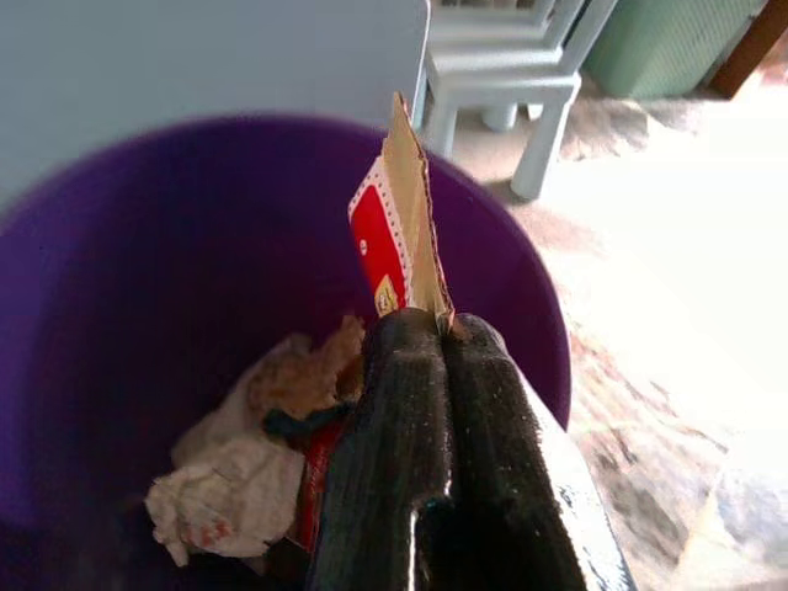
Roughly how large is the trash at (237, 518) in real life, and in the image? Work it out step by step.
Actual size: about 8.7 cm
Endpoints: (208, 449), (253, 556)
Apparent size = sqrt((253 - 208)^2 + (556 - 449)^2) = 116 px
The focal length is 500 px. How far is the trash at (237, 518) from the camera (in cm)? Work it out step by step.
Distance from the camera = focal length * actual size / apparent size = 500 * 8.7 / 116 = 37.5 cm
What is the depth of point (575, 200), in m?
1.177
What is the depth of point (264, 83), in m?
0.374
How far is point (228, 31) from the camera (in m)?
0.339
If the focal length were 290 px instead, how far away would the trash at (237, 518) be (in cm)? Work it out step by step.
Distance from the camera = focal length * actual size / apparent size = 290 * 8.7 / 116 = 21.8 cm
